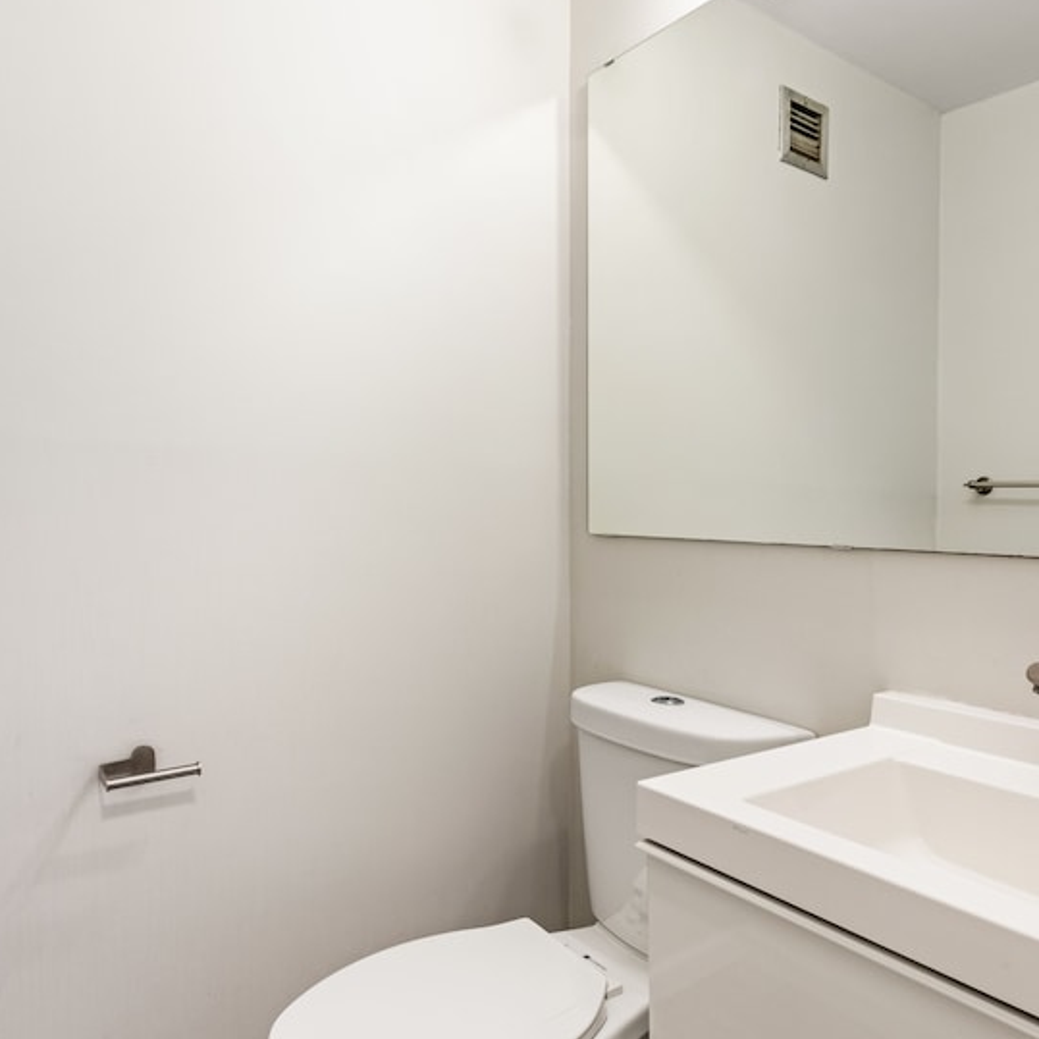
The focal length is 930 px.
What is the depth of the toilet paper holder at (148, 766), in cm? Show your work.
Opposite edges: (96, 778), (201, 763)
True size ≈ 15.5 cm
Apparent size = √((201 − 96)² + (778 − 763)²) = 106 px
Depth = focal length × true size / apparent size = 930 × 15.5 / 106 = 136.0 cm
